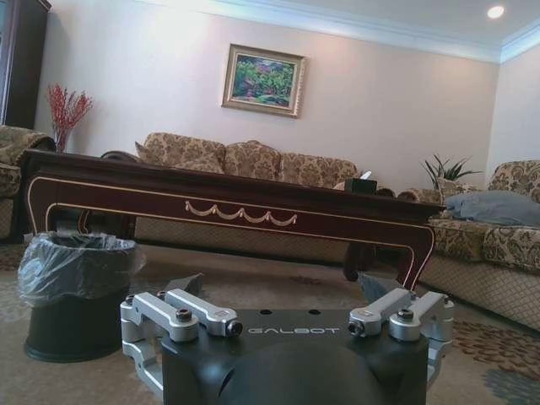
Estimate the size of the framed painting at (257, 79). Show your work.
Actual size ≈ 79.2 cm
Opposite edges: (226, 75), (302, 87)
Apparent size = sqrt((302 - 226)^2 + (87 - 75)^2) = 77 px
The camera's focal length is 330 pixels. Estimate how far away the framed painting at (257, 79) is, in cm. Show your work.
Depth = focal length * actual size / apparent size = 330 * 79.2 / 77 = 339.4 cm
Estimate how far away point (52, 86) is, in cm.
300.6
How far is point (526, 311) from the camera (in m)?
1.394
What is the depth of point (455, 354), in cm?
107.5
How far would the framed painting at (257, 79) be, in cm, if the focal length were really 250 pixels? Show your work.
Depth = focal length * actual size / apparent size = 250 * 79.2 / 77 = 257.1 cm
